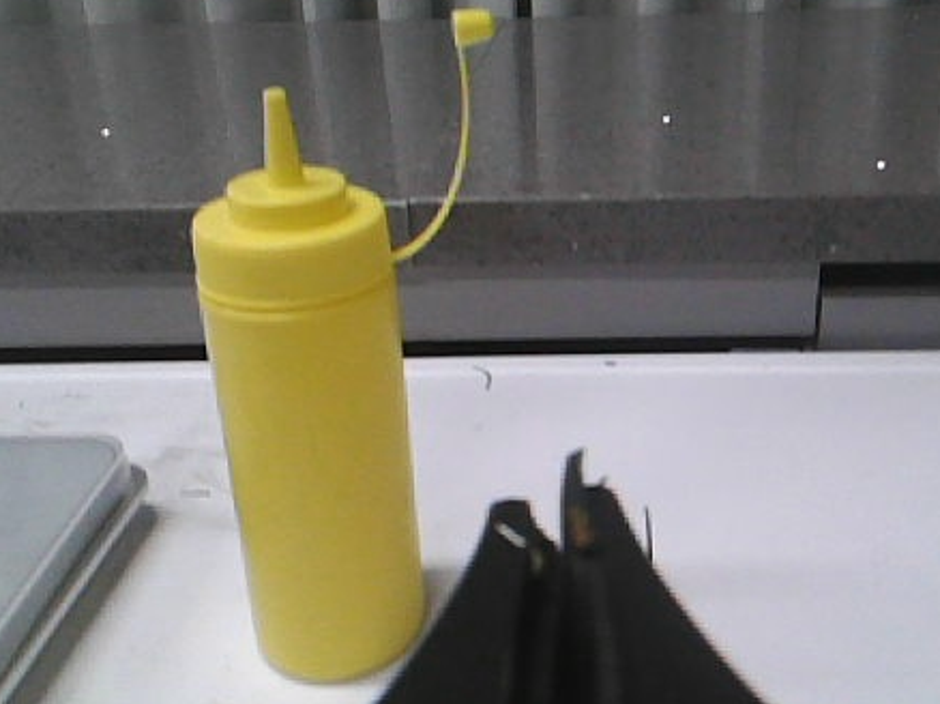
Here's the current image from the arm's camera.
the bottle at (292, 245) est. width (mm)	60
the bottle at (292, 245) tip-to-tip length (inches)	8.0
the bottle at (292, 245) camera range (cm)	31.6
